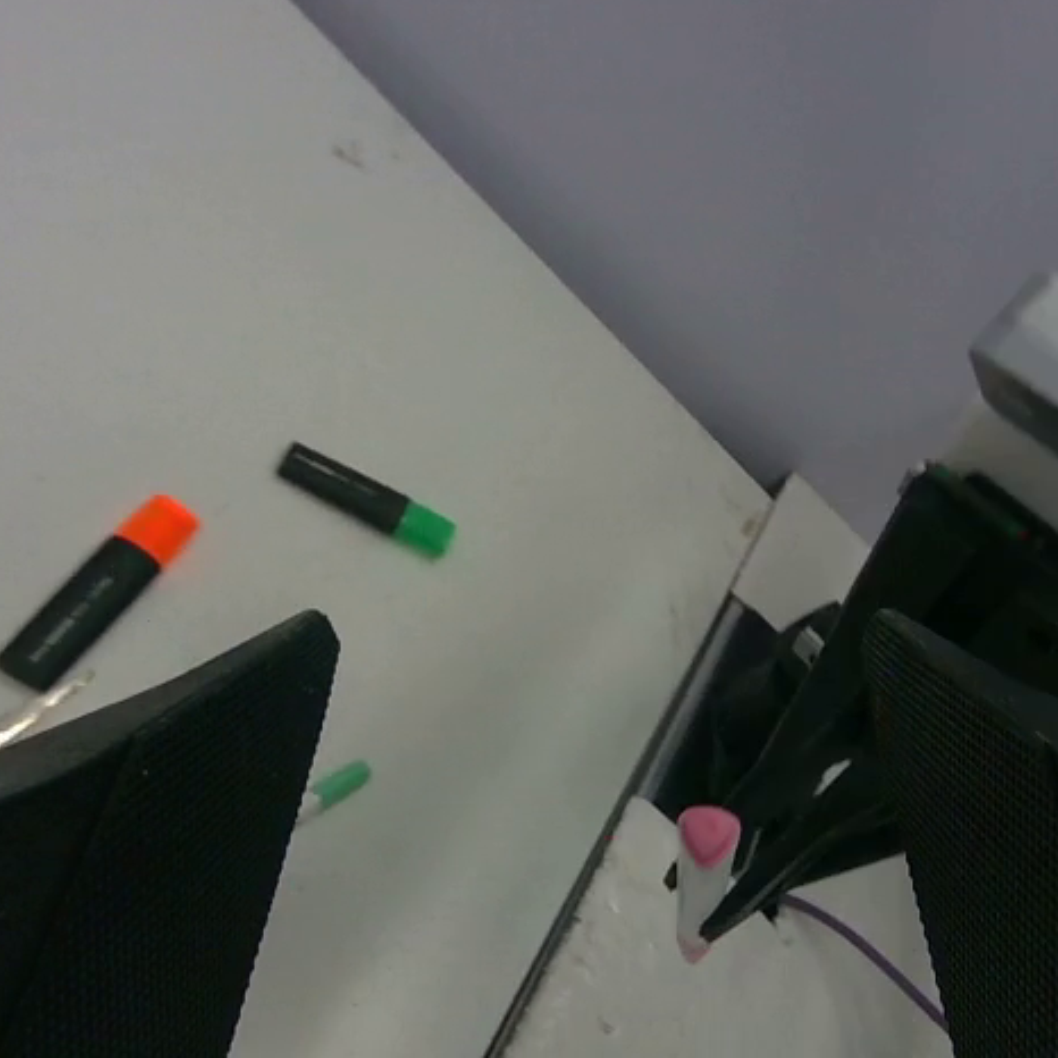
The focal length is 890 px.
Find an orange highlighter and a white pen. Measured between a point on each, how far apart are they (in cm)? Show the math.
Orange highlighter: at (89, 602), depth ~ 38.2 cm
White pen: at (709, 832), depth ~ 23.2 cm
Difference in the image plane ~ 26.2 cm
Depth difference = 38.2 - 23.2 = 15.0 cm
Total distance = sqrt(difference in the image plane**2 + depth difference**2) = sqrt(26.2**2 + 15.0**2) = 30.2 cm
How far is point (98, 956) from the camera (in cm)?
8.7
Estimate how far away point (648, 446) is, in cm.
72.5
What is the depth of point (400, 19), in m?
0.748
